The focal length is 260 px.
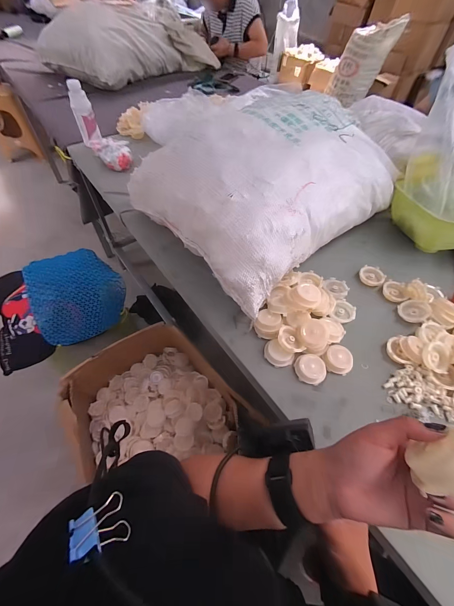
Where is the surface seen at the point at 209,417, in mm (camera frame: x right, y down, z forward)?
(-56, 369, 828)

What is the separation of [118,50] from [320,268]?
1410mm

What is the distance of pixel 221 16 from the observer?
159.2cm

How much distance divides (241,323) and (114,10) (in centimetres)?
158.4

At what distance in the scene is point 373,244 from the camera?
0.736 metres

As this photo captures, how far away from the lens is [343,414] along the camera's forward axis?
1.505 ft

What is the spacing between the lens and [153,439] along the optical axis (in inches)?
31.79

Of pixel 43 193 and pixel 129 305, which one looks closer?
pixel 129 305

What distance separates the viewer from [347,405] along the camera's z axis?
18.43 inches

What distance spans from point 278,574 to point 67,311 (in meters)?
0.799

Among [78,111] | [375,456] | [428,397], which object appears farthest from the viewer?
[78,111]

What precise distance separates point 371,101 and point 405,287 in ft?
2.022

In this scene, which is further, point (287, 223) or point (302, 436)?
point (287, 223)

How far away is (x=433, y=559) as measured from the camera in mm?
339

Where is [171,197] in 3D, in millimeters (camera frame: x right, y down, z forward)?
(-113, -216, 525)

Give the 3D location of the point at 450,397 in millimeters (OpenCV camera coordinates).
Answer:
(399, 168, 456)

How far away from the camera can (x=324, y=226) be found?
548 mm

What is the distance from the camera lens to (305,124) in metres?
0.517

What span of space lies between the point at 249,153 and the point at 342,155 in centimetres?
20.7

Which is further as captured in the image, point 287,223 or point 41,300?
point 41,300

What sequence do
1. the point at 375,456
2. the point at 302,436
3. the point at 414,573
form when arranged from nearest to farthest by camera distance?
the point at 375,456 < the point at 302,436 < the point at 414,573

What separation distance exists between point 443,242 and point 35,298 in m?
1.156

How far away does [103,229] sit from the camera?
1339mm
